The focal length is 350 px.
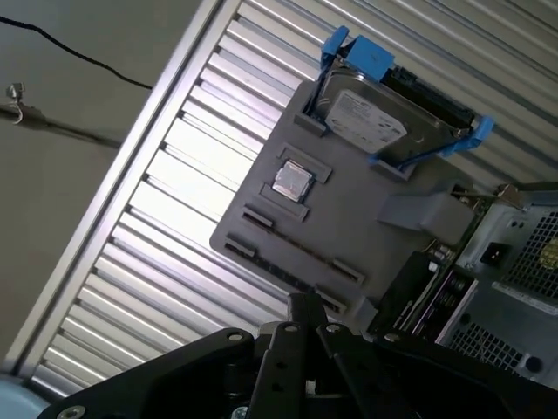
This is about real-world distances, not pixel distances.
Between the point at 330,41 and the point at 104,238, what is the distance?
0.31 metres

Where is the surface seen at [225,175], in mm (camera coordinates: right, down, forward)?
(-59, -41, 371)

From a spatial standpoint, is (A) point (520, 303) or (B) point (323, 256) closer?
(A) point (520, 303)

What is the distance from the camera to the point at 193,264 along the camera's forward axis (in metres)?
0.38

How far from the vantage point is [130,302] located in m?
0.38

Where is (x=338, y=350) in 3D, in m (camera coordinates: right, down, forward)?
(0.017, 0.040, 0.099)

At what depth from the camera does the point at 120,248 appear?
14.81 inches

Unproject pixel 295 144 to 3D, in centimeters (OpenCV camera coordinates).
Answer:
(1.6, -7.2, 36.1)

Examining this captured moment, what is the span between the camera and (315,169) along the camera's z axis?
356 millimetres

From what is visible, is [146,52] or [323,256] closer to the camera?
[323,256]

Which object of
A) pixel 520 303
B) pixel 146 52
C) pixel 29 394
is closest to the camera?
pixel 520 303

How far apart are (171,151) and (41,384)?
299mm

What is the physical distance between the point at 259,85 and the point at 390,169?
163mm

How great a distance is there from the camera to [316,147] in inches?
14.25

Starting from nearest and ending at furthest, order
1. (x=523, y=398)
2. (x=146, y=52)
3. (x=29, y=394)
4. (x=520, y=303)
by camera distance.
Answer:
1. (x=523, y=398)
2. (x=520, y=303)
3. (x=29, y=394)
4. (x=146, y=52)

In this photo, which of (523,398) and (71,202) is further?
(71,202)

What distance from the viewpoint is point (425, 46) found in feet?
1.20

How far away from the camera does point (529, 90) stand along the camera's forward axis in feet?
1.21

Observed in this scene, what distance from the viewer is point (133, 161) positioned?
372mm

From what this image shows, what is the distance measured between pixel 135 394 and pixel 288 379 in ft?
0.12

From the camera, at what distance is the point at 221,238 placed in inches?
14.39

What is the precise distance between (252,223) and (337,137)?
0.13 meters

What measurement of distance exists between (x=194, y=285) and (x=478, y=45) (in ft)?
1.32
